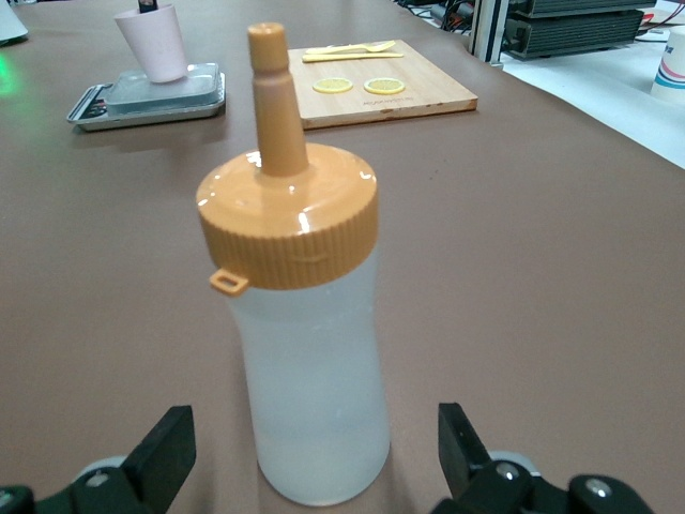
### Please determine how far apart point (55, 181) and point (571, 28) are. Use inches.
It's about 33.5 inches.

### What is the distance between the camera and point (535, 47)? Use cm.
Estimated at 74.6 centimeters.

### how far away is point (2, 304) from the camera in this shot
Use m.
0.309 meters from the camera.

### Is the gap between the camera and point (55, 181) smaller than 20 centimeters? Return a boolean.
false

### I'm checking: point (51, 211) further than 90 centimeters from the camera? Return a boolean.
false

